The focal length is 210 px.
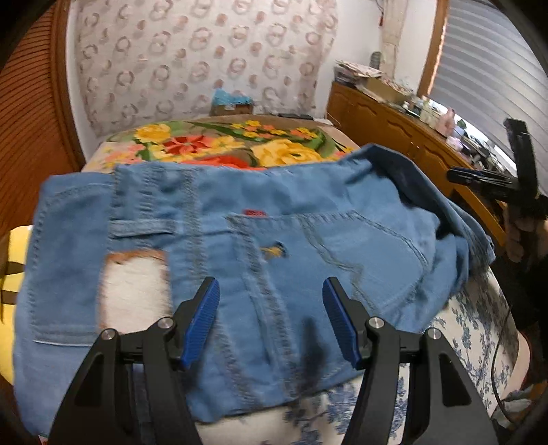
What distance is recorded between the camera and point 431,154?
1.001m

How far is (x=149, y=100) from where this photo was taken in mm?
1303

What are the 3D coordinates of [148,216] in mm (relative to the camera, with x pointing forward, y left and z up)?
(146, 98, 9)

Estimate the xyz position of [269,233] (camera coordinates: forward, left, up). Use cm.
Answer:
(18.1, 0.3, -0.5)

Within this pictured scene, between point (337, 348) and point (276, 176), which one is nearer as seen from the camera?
point (337, 348)

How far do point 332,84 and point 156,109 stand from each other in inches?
66.79

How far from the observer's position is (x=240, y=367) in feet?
0.345

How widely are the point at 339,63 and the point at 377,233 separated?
2093 millimetres

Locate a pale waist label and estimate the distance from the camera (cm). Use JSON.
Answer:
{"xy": [133, 291], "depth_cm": 11.3}

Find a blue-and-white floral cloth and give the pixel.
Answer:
(480, 325)

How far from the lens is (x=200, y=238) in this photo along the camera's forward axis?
15.7 centimetres

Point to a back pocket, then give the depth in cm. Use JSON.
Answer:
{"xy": [363, 253], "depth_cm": 18.5}

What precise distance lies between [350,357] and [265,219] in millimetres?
142

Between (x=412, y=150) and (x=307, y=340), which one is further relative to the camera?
(x=412, y=150)

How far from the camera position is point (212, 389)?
0.303 ft

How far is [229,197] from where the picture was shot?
0.188 metres

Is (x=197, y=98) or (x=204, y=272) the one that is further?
(x=197, y=98)

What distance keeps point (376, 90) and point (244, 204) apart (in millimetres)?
1781

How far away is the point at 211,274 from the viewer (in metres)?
0.144

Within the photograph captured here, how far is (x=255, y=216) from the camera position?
0.188 metres
